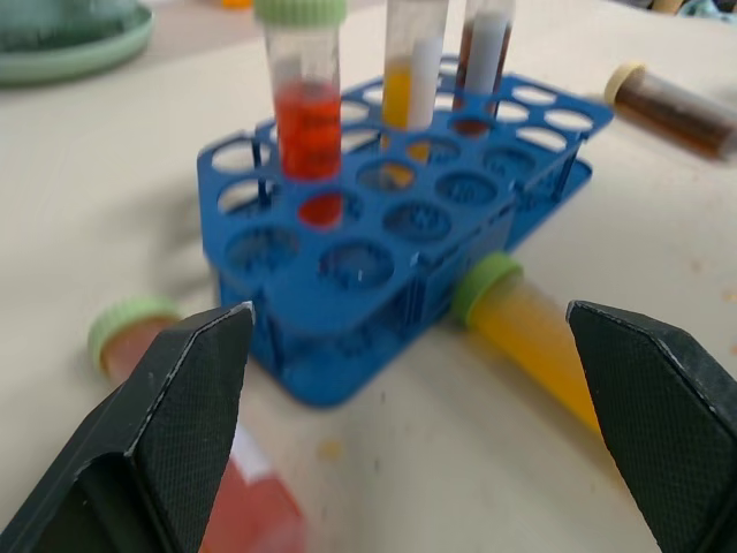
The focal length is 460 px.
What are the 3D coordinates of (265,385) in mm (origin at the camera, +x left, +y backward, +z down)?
(39, -172, 41)

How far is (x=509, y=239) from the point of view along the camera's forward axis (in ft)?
0.791

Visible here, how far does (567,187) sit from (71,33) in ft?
1.375

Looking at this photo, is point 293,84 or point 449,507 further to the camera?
point 293,84

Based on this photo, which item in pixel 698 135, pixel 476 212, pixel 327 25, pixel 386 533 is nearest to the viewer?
pixel 386 533

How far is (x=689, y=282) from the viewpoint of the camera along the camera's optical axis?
0.730 ft

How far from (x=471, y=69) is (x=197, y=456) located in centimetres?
27.2

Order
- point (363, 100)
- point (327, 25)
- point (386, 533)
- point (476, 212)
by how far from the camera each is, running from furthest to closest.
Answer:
point (363, 100), point (476, 212), point (327, 25), point (386, 533)

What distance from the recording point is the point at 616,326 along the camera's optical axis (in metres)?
0.083

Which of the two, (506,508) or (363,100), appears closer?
(506,508)

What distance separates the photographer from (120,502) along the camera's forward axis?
57 millimetres

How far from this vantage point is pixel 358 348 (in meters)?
0.186

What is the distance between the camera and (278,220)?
0.185m

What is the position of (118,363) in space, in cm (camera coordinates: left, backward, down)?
(8.9, -16.1, 3.1)

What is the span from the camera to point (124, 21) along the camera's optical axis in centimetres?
40.4

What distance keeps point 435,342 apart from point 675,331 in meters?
0.120

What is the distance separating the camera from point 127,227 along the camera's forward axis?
23.4 cm

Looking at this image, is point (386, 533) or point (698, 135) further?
point (698, 135)

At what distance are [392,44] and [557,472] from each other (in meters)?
0.200

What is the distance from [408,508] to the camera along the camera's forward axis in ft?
0.471

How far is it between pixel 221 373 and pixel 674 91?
394 mm

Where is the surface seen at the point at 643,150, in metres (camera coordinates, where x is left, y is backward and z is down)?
(-0.190, -0.315, -0.088)
